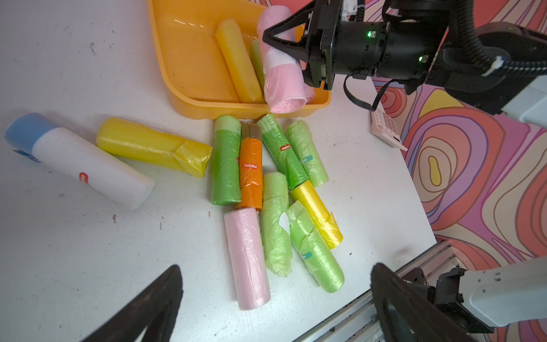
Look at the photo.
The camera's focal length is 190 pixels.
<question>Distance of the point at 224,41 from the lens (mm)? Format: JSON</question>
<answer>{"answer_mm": 389}</answer>
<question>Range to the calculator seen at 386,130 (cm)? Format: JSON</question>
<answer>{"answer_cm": 60.2}</answer>
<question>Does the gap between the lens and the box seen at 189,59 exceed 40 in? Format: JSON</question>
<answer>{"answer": false}</answer>
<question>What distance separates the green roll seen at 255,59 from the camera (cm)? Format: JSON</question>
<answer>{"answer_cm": 41.8}</answer>
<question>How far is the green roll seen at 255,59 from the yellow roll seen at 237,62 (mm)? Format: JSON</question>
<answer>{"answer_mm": 53}</answer>
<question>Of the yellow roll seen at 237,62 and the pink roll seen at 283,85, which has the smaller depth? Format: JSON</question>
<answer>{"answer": "pink roll"}</answer>
